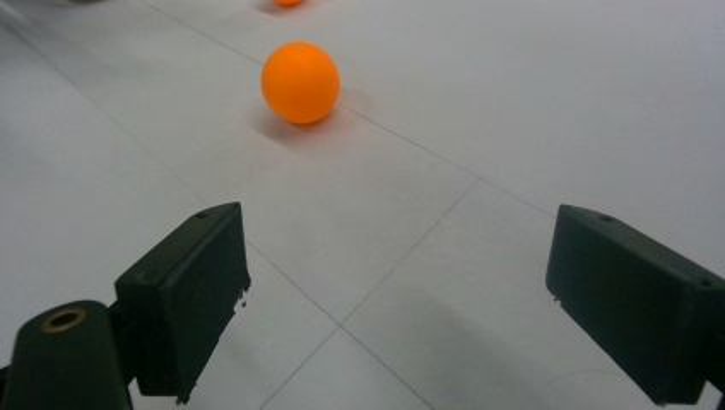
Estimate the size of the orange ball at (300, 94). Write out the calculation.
Physical span ~ 3.8 cm
Edge pixels: (300, 43), (300, 123)
Span in pixels = 123 - 43 = 80 px
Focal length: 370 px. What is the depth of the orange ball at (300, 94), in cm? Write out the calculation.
Depth = focal length * physical span / span in pixels = 370 * 3.8 / 80 = 17.6 cm
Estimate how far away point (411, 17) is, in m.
0.275
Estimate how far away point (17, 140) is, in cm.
20.8
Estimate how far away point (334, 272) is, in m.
0.146
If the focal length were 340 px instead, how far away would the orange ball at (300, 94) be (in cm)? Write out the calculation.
Depth = focal length * physical span / span in pixels = 340 * 3.8 / 80 = 16.1 cm
